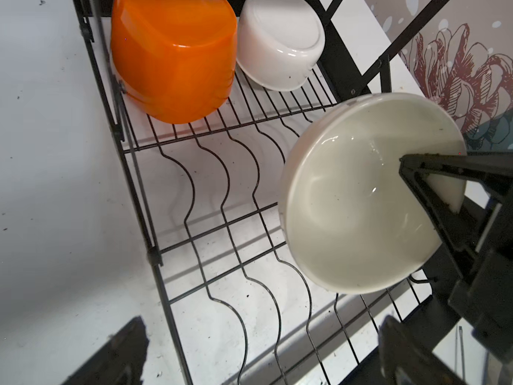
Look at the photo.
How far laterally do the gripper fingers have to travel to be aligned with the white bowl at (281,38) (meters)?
0.025 m to the right
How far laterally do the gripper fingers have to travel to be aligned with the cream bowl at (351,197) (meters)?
0.070 m to the right
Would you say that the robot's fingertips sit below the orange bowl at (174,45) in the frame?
yes
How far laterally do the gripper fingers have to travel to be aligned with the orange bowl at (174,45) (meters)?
0.062 m to the left
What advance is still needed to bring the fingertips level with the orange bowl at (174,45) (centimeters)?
15.0 cm
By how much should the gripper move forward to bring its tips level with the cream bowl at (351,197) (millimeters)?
103 mm
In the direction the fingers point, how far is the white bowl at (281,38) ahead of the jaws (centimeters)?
24.4 cm
